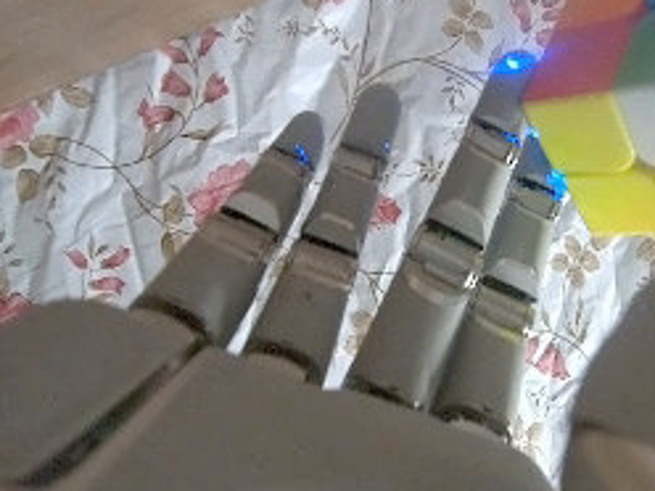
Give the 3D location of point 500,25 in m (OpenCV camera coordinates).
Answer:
(0.159, -0.185, 0.517)

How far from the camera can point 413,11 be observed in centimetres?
52.4

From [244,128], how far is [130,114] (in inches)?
3.56

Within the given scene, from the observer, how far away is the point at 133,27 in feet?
1.512

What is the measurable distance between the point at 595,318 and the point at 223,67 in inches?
15.66

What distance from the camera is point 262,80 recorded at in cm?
52.5

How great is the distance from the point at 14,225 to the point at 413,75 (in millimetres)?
347

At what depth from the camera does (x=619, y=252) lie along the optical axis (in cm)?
52.7

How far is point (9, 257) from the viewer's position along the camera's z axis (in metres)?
0.527

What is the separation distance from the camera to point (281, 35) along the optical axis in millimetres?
523

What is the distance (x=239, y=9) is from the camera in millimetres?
511

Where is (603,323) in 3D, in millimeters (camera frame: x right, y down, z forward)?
(268, 70, 533)

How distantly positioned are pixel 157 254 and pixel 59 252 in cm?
7.4

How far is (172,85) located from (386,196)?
197 mm

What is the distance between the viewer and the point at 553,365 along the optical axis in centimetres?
53.7

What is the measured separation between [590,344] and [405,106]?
0.897 feet

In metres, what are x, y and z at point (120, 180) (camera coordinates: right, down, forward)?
(-0.165, -0.049, 0.527)

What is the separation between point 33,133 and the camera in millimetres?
524
